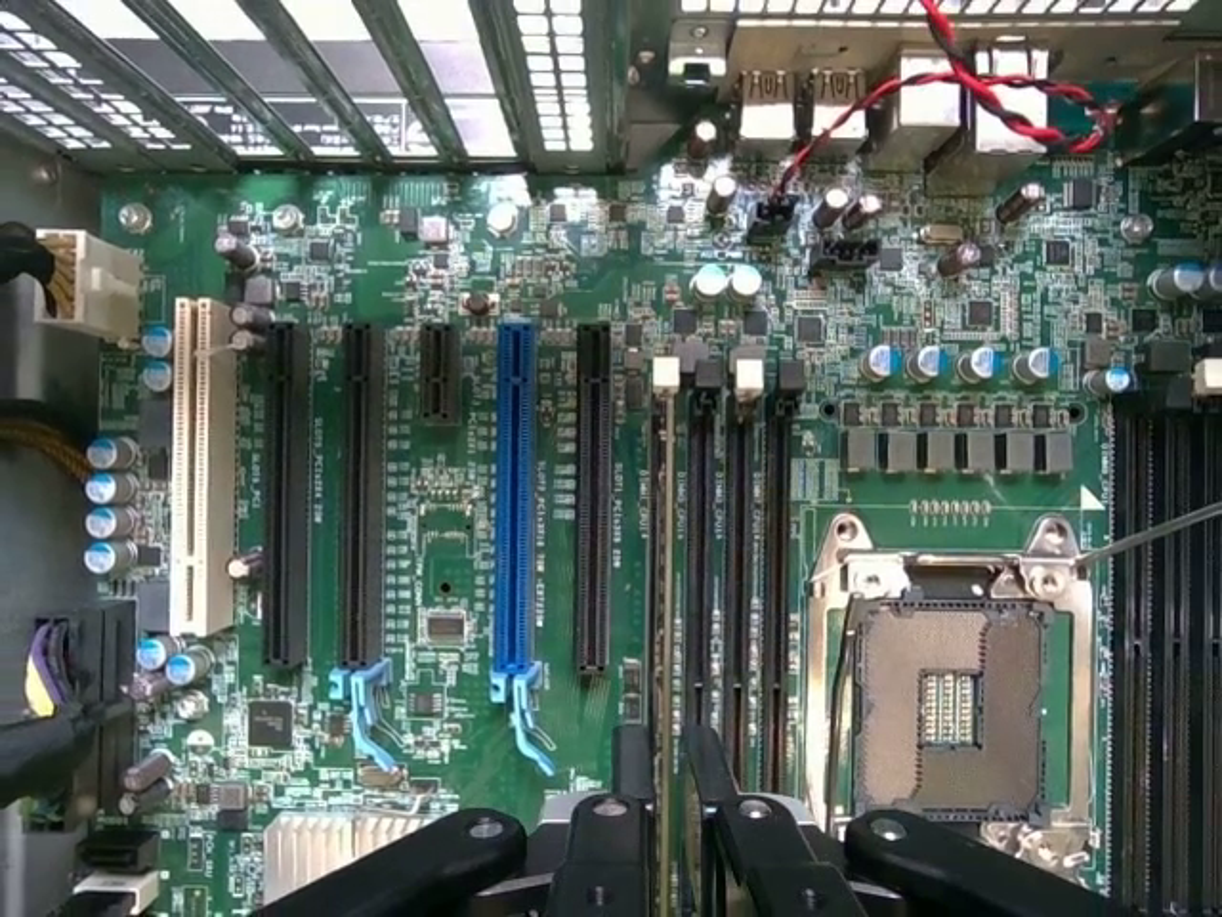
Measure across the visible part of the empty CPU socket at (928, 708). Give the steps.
Real size ≈ 4.8 cm
Endpoints: (860, 706), (1037, 712)
Size in the image = sqrt((1037 - 860)^2 + (712 - 706)^2) = 177 px
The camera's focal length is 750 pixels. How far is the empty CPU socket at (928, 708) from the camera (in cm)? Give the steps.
Distance from the camera = focal length * real size / size in the image = 750 * 4.8 / 177 = 20.3 cm
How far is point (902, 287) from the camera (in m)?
0.20
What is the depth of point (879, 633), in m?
0.20
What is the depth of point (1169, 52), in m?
0.18
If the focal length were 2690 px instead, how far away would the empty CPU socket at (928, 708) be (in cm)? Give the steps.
Distance from the camera = focal length * real size / size in the image = 2690 * 4.8 / 177 = 72.9 cm
